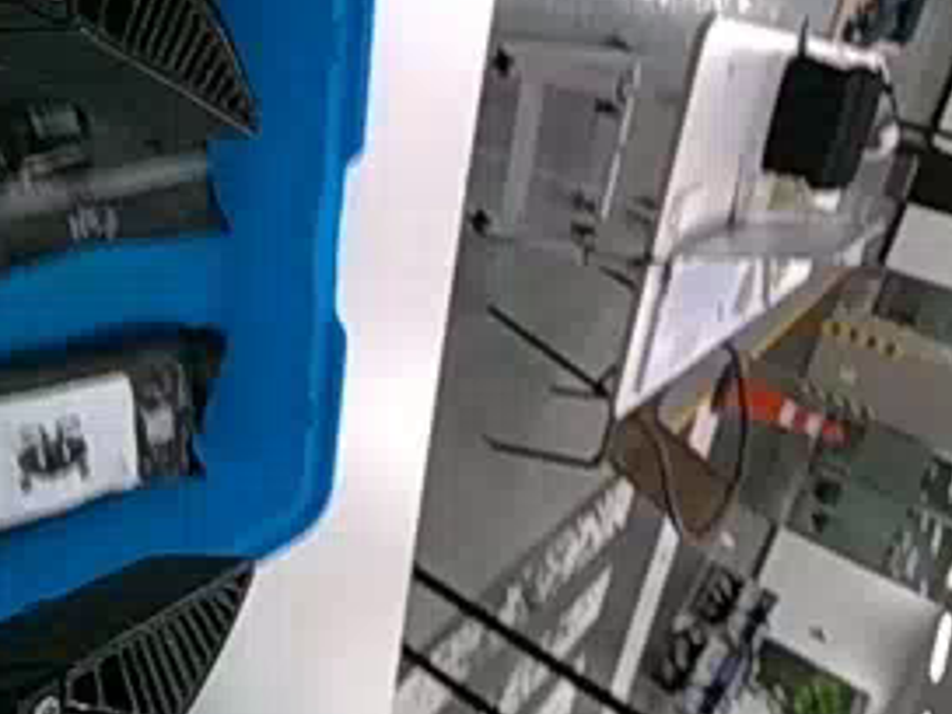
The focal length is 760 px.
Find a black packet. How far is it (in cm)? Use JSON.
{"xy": [40, 432], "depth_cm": 30.6}
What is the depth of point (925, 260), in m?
9.115
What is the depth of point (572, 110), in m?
2.119
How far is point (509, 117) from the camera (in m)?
1.885
